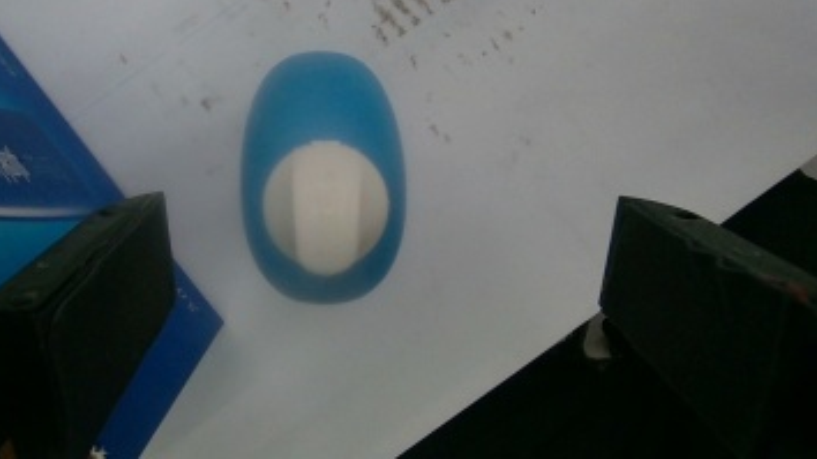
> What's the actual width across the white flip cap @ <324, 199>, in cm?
approximately 3.2 centimetres
